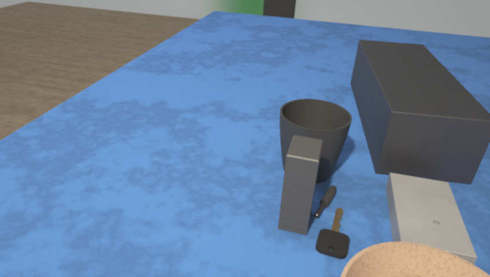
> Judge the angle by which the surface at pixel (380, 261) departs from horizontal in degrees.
65 degrees.
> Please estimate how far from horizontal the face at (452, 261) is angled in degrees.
67 degrees.
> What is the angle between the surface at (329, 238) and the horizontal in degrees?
0 degrees.
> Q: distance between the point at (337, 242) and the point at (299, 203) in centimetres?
4.1 centimetres.
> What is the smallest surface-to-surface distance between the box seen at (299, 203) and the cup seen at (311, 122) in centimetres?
2.7 centimetres.
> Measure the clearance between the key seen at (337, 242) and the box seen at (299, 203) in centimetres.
0.9 centimetres.
